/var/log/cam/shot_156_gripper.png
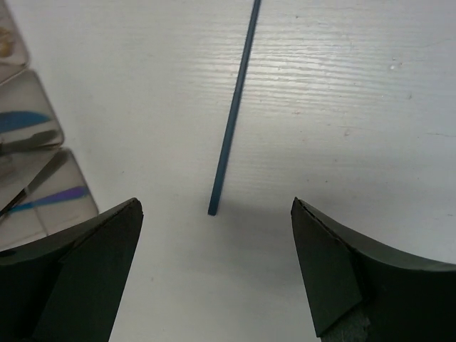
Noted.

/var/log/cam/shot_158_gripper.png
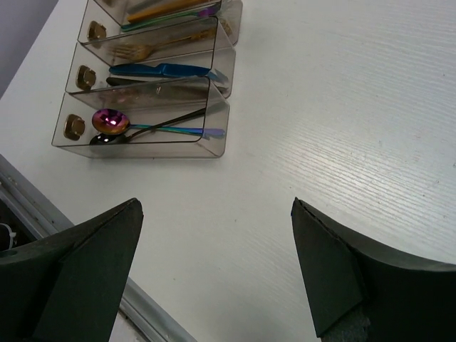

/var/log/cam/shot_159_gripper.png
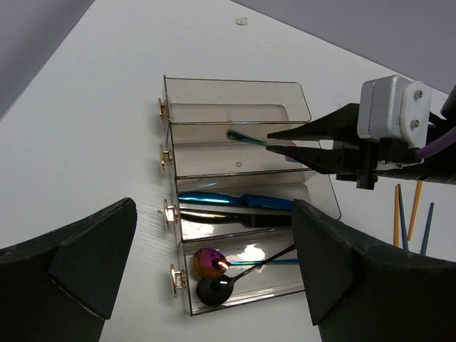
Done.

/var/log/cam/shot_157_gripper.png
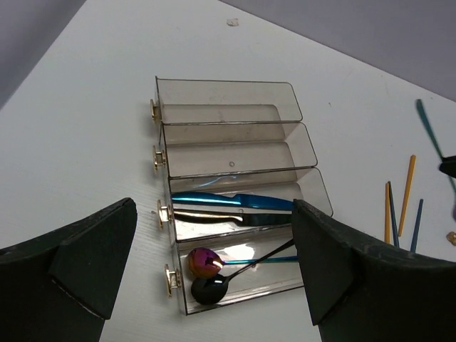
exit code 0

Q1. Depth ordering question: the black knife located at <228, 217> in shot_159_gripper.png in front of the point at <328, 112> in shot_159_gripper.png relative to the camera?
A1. Yes.

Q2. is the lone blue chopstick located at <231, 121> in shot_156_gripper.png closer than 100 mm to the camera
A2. No.

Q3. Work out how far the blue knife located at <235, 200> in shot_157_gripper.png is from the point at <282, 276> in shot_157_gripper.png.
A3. I'd say 129 mm.

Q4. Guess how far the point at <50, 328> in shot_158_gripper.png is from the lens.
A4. 75 mm from the camera.

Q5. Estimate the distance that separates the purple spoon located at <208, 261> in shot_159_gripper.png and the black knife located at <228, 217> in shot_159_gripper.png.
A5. The distance is about 79 mm.

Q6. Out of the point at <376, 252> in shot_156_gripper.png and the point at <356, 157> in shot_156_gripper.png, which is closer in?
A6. The point at <376, 252> in shot_156_gripper.png, it seems.

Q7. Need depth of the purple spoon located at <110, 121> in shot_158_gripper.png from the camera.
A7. 401 mm.

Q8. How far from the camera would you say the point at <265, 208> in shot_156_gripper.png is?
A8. Approximately 232 mm.

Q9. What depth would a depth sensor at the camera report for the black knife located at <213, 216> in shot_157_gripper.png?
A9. 409 mm from the camera.

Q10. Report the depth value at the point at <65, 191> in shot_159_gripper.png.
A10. It's about 372 mm away.

